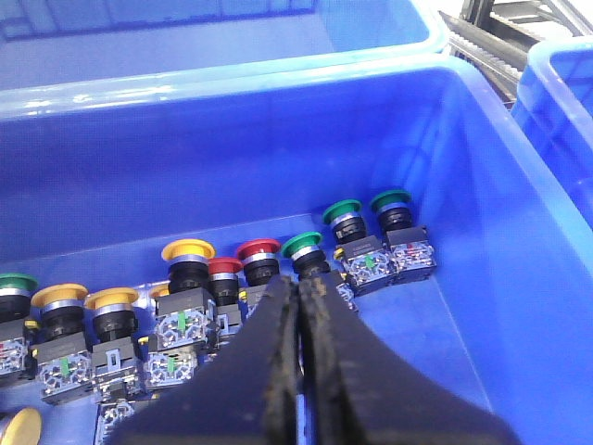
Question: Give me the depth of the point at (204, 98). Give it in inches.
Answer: 11.4

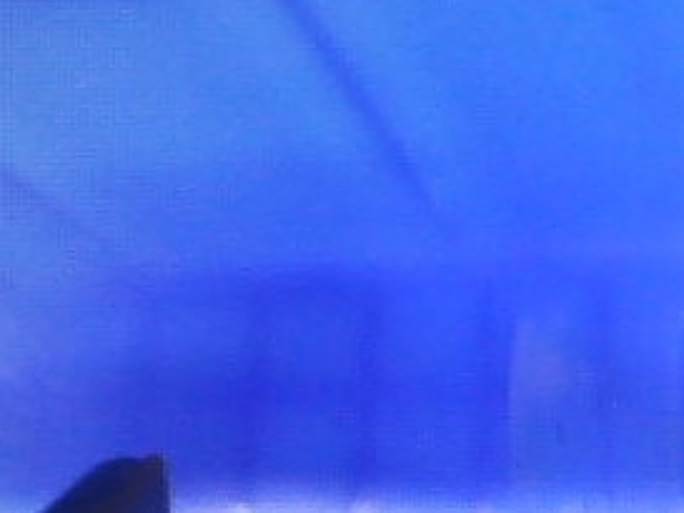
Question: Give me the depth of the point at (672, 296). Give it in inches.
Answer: 8.6

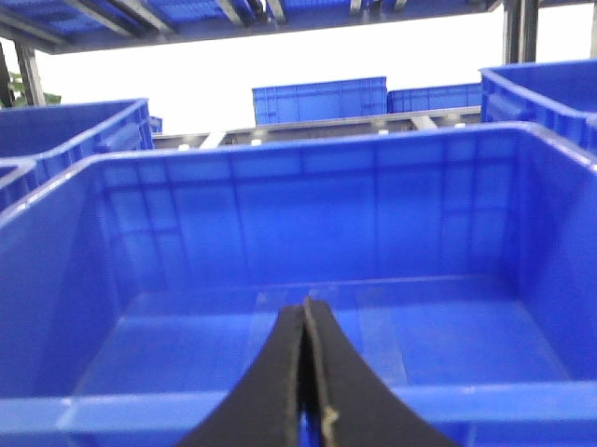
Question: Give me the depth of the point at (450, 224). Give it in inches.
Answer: 18.2

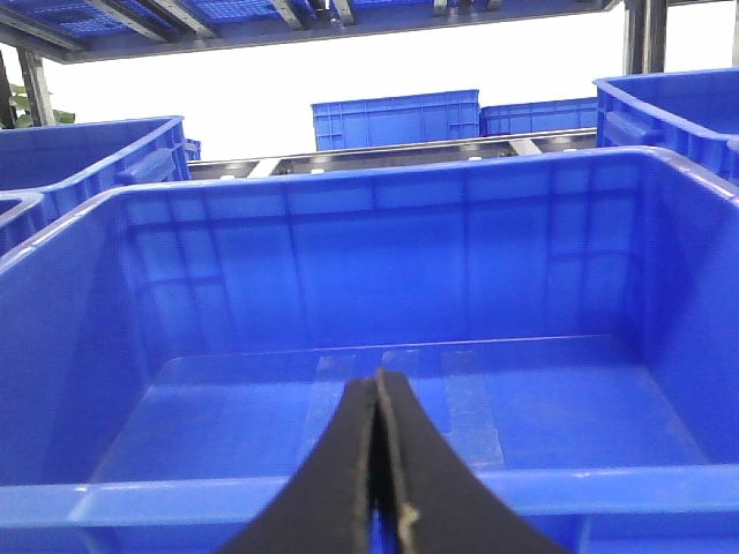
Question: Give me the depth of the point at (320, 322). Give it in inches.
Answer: 19.3

